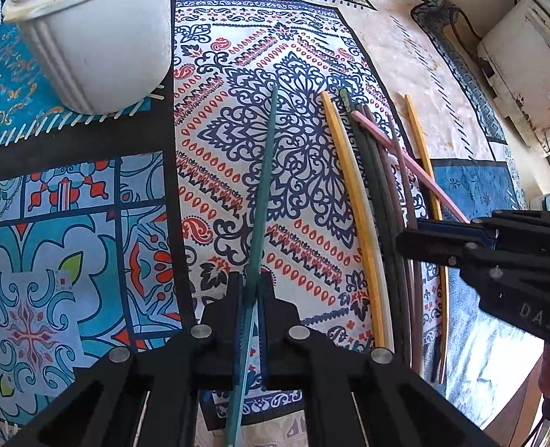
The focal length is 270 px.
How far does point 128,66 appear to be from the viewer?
106 millimetres

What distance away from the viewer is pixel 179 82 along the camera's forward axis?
14.7 cm

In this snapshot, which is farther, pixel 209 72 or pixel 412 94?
pixel 412 94

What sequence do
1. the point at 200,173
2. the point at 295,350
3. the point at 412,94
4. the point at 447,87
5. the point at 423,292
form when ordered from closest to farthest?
the point at 295,350, the point at 200,173, the point at 423,292, the point at 412,94, the point at 447,87

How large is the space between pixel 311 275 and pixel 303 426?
0.09m

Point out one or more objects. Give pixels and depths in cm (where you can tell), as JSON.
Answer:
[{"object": "white appliance", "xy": [531, 48]}, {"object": "teal chopstick", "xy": [262, 203], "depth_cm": 14.1}, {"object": "white bucket", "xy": [95, 22], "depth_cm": 6.6}]

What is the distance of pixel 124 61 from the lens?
0.332ft

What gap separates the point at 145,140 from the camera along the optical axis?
0.13 meters

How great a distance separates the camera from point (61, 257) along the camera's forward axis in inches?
4.20

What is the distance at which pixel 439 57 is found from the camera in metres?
0.26

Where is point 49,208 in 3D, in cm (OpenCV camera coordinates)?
(-12.6, -0.7, 10.9)

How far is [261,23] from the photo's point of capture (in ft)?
0.59

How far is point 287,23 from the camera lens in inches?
7.38

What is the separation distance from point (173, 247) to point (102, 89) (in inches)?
3.81

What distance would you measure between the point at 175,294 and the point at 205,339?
52mm

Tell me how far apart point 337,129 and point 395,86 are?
0.345ft

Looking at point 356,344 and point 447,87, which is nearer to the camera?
point 356,344

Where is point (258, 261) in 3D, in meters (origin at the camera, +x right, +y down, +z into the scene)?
(-0.008, 0.019, 0.130)
